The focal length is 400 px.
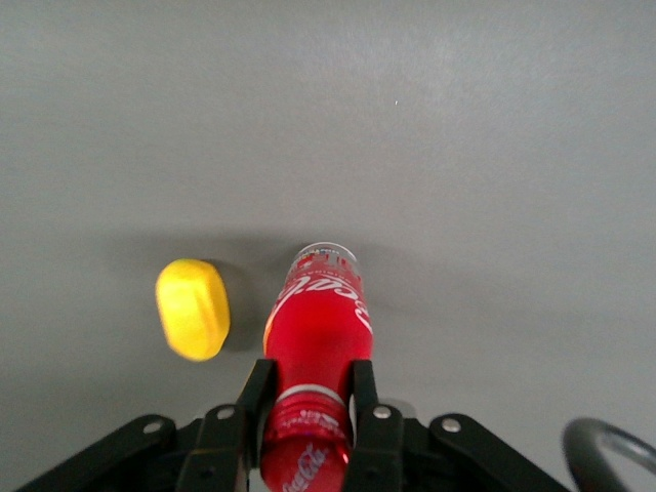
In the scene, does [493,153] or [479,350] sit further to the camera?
[479,350]

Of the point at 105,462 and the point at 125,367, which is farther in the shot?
the point at 125,367

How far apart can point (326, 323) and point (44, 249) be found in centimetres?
28.2

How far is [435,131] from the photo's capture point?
298mm

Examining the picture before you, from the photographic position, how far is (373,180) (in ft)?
1.004

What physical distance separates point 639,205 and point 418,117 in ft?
0.634

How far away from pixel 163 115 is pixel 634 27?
0.349 meters

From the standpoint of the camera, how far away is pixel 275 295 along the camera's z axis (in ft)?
1.068

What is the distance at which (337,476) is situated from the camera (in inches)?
4.14

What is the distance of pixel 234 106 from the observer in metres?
0.292

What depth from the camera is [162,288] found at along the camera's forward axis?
0.280 metres

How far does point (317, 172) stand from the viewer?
304 millimetres

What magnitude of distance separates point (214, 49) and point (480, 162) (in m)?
0.214

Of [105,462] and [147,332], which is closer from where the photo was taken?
[105,462]

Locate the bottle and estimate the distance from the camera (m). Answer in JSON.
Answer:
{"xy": [318, 339], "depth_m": 0.144}

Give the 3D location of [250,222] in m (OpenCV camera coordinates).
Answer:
(-0.065, -0.019, 0.312)

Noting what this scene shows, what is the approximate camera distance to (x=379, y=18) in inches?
11.00

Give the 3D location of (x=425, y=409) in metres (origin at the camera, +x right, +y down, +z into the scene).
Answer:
(0.084, 0.147, 0.355)
